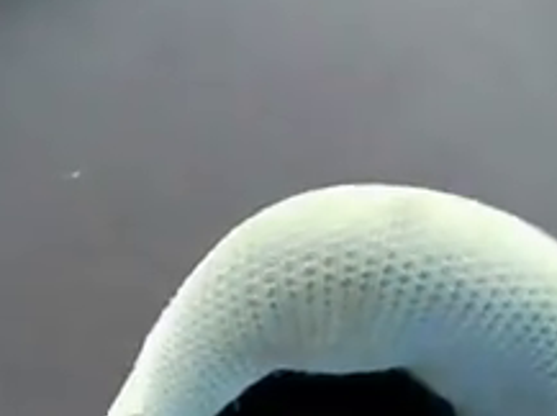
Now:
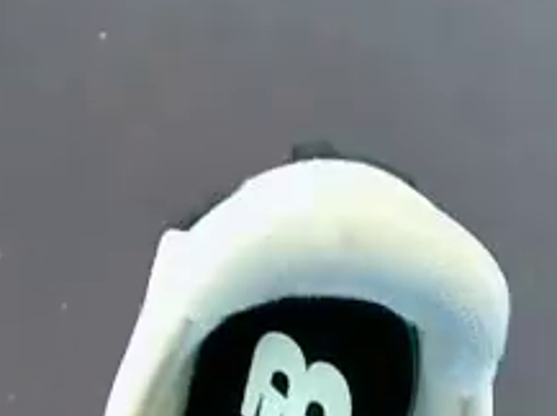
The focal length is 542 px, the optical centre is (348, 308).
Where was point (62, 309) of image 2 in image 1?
out of view
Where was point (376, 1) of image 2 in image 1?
[366, 142]
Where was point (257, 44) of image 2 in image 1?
[245, 186]
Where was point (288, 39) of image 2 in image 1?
[278, 181]
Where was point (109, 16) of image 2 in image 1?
[91, 153]
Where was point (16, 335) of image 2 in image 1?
out of view
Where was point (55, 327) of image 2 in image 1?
out of view
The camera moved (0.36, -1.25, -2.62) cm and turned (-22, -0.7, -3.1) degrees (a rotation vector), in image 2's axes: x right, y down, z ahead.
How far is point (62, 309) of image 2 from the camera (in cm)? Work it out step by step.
In image 1: out of view, so can't triangulate
Depth ≈ 16.1 cm
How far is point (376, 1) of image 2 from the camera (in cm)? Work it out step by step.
In image 1: (366, 142)
Lens distortion: too large to triangulate
Depth ≈ 18.6 cm
